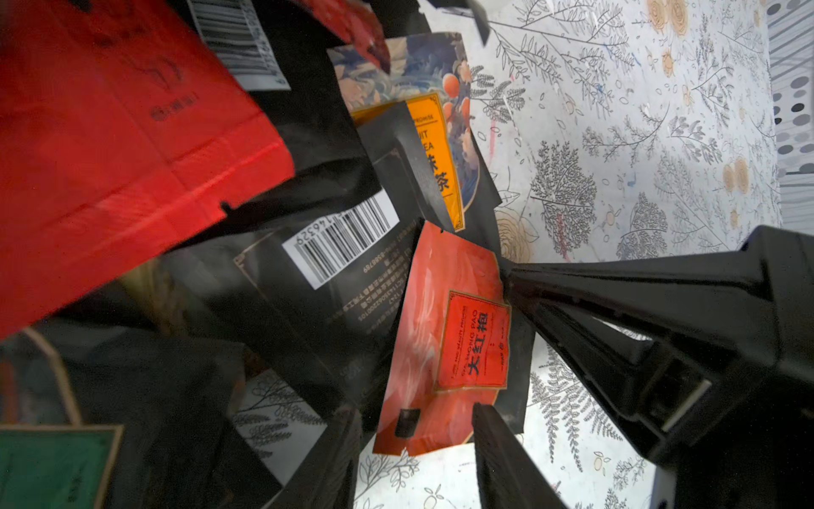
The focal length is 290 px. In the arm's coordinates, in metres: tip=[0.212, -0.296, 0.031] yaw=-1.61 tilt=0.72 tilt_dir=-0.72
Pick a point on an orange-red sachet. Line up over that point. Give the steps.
Orange-red sachet: pixel (445, 348)
Spot straight below the gripper: (398, 406)
Offset right in the image: about 0.019 m
Offset up in the image: about 0.018 m
Image right, in the arm's axes = (cos(yaw), sin(yaw)) = (cos(-1.61), sin(-1.61)) = (-0.039, -0.999)
Image up, in the arm's axes = (-sin(yaw), cos(yaw)) = (0.999, -0.039)
Move = offset right * image right + offset up * image up = 0.019 * (-0.039, -0.999) + 0.018 * (0.999, -0.039) = (0.017, -0.020) m
Target = tip + move = (0.212, -0.296) + (0.017, -0.020) = (0.229, -0.316) m
Distance to move = sqrt(0.017^2 + (-0.020)^2) = 0.026 m
Lined up to begin with (within 0.02 m)? 0.026 >= 0.02, so no
